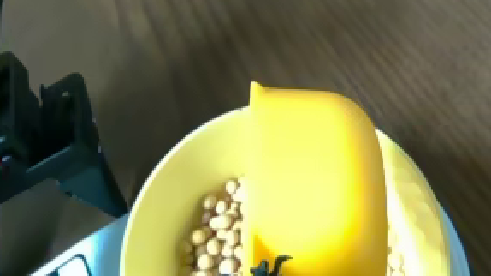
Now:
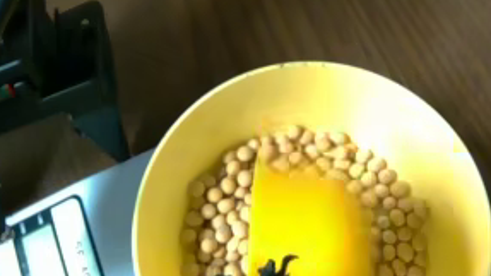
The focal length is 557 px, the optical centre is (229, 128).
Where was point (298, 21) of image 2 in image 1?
[271, 64]
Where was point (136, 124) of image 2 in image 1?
[131, 180]
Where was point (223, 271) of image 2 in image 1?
out of view
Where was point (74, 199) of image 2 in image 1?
[78, 258]
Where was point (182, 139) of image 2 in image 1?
[159, 190]
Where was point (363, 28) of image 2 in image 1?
[331, 62]
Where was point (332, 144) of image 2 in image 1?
hidden
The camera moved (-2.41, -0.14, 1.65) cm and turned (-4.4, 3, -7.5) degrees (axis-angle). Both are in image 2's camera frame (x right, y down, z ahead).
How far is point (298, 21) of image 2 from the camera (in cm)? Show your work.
In image 1: (271, 64)
Lens distortion: small
Without the rotation = (271, 64) rotated by (4.4, -3, 7.5) degrees = (253, 25)
Parallax in x = 253 - 298 = -45 px
Pixels from centre = 253 - 229 = 24 px
Depth = (focal length * move right - pixels from centre * move ahead) / parallax = (557 * (-2.41) - 24 * 1.65) / (-45) = (-1342.37 - 39.6) / (-45) = -1381.97 / (-45) = 30.7 cm
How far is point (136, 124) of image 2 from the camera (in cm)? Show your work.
In image 1: (131, 180)
Lens distortion: small
Without the rotation = (131, 180) rotated by (4.4, -3, 7.5) degrees = (98, 122)
Parallax in x = 98 - 136 = -38 px
Pixels from centre = 98 - 229 = -131 px
Depth = (focal length * move right - pixels from centre * move ahead) / parallax = (557 * (-2.41) - (-131) * 1.65) / (-38) = (-1342.37 - (-216.15)) / (-38) = -1126.22 / (-38) = 29.6 cm
